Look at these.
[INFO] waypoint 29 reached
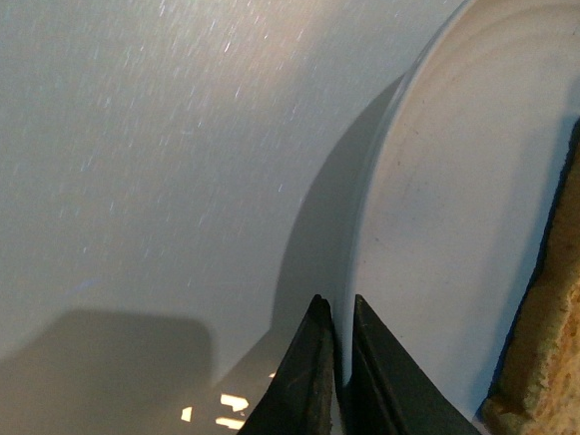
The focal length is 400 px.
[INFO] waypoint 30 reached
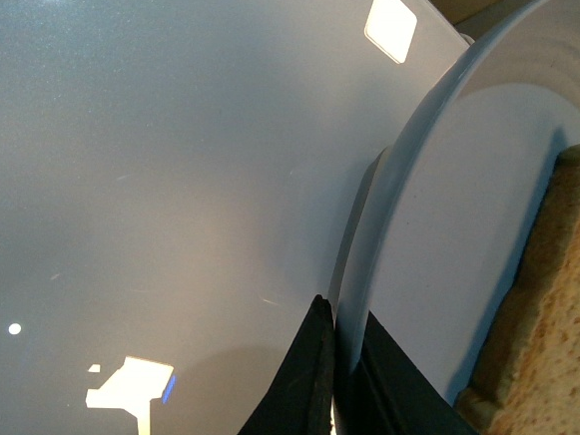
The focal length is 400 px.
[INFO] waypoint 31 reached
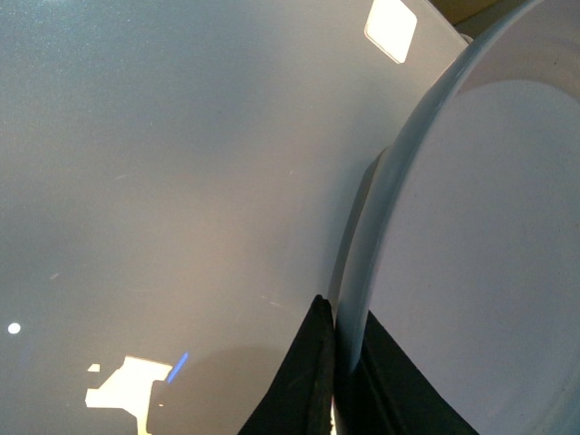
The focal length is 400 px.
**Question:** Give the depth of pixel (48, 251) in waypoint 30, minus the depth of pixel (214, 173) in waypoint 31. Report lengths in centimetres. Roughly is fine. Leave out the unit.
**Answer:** -7

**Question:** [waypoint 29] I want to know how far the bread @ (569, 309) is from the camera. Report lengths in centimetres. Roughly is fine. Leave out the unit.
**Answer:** 11

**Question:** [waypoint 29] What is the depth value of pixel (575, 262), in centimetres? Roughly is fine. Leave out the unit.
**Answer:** 11

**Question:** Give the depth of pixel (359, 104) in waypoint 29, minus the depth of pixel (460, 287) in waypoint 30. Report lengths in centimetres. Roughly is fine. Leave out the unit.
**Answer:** -2

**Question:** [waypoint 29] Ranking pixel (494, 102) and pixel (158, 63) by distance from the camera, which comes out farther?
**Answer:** pixel (494, 102)

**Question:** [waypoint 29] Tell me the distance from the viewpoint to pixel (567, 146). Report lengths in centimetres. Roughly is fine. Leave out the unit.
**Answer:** 13

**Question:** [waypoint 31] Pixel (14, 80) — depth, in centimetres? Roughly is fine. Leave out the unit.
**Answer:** 31

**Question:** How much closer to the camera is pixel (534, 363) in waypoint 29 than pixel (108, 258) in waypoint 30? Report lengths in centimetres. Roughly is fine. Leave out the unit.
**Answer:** 22

